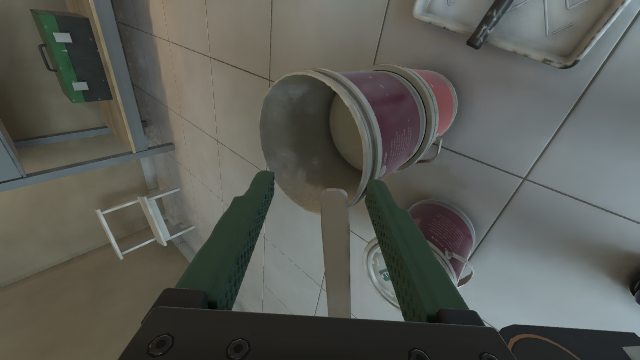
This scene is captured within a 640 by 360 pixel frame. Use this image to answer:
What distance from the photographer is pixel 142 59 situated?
1613mm

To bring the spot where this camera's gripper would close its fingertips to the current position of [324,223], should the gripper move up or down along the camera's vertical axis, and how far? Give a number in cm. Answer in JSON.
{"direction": "down", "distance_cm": 3.9}

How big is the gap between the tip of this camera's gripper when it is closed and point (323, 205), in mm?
78

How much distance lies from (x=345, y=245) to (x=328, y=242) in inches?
0.69

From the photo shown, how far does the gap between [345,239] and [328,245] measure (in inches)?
0.80

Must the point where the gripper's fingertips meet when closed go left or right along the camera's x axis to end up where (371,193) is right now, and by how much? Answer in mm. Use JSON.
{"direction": "right", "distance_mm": 31}

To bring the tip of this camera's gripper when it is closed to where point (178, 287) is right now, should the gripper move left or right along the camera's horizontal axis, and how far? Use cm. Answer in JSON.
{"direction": "left", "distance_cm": 4.2}

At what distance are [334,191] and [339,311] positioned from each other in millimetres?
154

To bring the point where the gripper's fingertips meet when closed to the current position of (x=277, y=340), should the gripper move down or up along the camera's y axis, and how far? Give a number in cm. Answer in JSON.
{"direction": "down", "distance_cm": 2.9}

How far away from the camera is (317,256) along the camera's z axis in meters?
1.079

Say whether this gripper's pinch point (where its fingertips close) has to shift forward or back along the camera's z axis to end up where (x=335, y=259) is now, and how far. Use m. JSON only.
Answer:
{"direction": "forward", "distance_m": 0.097}

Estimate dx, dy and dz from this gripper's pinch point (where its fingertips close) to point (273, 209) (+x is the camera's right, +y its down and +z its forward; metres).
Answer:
(-0.218, 0.134, 1.016)

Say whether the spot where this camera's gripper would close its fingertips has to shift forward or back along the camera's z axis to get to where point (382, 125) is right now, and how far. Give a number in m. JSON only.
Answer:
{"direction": "forward", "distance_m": 0.128}

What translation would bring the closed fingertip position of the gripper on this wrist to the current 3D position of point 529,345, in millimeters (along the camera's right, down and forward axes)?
(225, 174, 104)

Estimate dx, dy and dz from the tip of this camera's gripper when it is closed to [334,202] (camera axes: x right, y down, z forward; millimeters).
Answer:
(13, 17, 71)

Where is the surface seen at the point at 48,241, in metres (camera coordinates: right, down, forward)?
(-2.075, 0.470, 1.932)

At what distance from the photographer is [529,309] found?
23.26 inches

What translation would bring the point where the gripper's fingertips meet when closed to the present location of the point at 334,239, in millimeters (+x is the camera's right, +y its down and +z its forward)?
(14, 56, 87)

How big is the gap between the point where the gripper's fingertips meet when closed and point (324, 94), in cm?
30.6

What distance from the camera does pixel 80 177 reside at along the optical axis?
1.903 m
